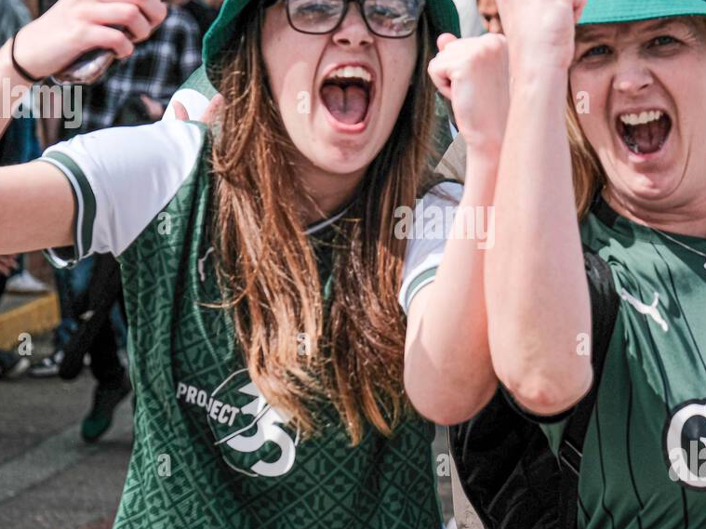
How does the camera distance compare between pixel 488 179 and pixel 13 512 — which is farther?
pixel 13 512

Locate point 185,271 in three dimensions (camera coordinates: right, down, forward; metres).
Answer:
(-0.24, 0.01, 2.50)

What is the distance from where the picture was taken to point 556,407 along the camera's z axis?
2.13 metres

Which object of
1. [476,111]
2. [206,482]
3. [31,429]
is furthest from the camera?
[31,429]

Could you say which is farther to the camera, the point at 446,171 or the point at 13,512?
the point at 13,512

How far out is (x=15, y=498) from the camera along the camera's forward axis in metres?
6.99

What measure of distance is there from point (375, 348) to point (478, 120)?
1.60ft

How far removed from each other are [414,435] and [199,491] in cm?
32

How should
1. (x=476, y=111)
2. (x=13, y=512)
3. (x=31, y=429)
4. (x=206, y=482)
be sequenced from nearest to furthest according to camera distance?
(x=476, y=111), (x=206, y=482), (x=13, y=512), (x=31, y=429)

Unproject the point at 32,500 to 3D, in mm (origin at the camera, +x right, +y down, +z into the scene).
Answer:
(-1273, 939, 6943)

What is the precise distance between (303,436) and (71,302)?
596 cm

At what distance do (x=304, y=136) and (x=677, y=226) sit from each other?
547 millimetres

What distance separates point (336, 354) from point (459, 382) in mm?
324

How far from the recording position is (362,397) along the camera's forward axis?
2.46m

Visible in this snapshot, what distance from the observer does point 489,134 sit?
6.88ft

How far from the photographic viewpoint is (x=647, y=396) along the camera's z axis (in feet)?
7.33

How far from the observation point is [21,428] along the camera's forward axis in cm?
833

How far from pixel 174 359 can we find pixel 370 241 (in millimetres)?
331

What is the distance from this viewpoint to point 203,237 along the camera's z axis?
2519 mm

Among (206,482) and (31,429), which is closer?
(206,482)

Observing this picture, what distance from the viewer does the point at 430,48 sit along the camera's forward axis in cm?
259

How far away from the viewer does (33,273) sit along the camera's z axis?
1261 centimetres

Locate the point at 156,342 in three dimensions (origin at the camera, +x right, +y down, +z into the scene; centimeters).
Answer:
(-28, 11, 248)
